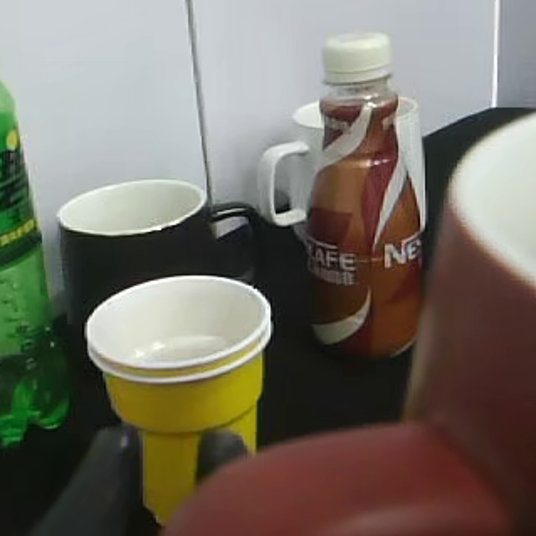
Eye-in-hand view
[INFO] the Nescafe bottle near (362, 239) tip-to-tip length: 6 in
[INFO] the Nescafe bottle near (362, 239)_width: 2 in
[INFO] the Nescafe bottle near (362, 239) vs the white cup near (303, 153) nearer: the Nescafe bottle
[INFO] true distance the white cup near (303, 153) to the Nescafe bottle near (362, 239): 6 in
